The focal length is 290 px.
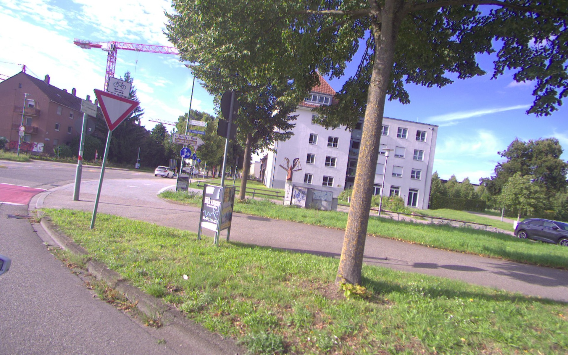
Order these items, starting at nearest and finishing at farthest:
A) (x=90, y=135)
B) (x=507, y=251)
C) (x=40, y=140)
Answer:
(x=507, y=251)
(x=90, y=135)
(x=40, y=140)

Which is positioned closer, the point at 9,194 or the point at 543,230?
the point at 9,194

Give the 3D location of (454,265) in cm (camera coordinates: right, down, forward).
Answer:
(405, 184, 700)

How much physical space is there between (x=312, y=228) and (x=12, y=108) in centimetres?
6042

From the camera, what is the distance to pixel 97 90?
5.80 metres

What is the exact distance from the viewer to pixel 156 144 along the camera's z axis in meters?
80.0

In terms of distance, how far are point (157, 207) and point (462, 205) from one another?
45289 millimetres

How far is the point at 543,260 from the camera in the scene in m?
8.43

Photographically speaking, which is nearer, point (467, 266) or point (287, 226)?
point (467, 266)

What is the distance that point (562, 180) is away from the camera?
56060mm

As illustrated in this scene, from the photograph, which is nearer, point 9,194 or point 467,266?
point 467,266

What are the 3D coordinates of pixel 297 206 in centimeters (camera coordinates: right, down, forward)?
(72, 117, 1721)

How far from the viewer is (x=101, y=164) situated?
4716cm

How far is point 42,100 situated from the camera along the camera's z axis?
48.0 metres

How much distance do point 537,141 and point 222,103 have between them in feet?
250

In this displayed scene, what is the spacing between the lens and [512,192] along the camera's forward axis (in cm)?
3110

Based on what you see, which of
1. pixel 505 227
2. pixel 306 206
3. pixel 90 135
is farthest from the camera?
pixel 505 227

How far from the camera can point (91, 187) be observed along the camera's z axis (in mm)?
15341

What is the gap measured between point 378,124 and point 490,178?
75190 mm

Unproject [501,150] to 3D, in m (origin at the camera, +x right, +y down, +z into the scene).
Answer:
(48.54, -7.57, 65.56)

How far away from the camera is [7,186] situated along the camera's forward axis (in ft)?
37.1

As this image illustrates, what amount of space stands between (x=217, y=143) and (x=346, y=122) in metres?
45.9

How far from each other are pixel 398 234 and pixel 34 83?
2429 inches
